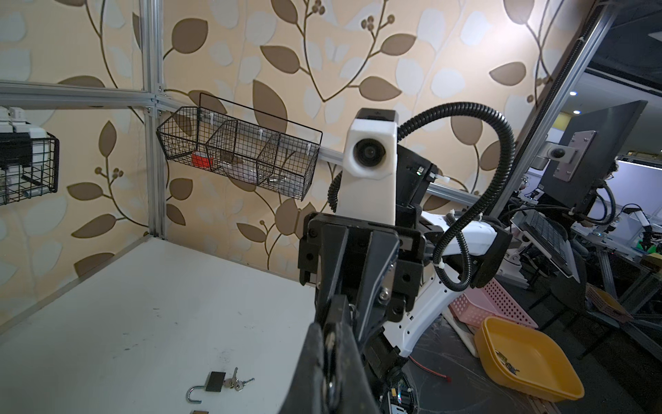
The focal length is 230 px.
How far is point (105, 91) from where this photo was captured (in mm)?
526

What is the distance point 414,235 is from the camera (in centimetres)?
18.5

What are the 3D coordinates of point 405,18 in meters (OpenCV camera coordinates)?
(0.180, -0.424, 0.552)

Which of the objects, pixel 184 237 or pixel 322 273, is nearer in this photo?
pixel 322 273

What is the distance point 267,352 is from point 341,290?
512 millimetres

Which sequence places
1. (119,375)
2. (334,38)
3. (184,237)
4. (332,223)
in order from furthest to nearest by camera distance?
1. (184,237)
2. (334,38)
3. (119,375)
4. (332,223)

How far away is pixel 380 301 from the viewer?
16.6cm

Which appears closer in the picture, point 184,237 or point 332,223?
point 332,223

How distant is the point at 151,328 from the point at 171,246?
29.3 centimetres

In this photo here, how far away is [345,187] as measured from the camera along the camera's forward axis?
0.179 meters

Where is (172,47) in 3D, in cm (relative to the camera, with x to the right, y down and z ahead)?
(-43.1, -40.7, 62.7)

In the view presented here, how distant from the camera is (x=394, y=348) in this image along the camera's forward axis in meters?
0.461

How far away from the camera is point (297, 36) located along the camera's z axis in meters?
0.587

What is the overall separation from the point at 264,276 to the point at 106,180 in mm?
490

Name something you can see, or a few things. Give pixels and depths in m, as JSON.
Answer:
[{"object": "black padlock", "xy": [214, 382], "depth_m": 0.464}]

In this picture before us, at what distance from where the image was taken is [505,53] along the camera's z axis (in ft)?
1.828

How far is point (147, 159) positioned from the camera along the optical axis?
2.342 feet

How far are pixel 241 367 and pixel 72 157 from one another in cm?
57.7
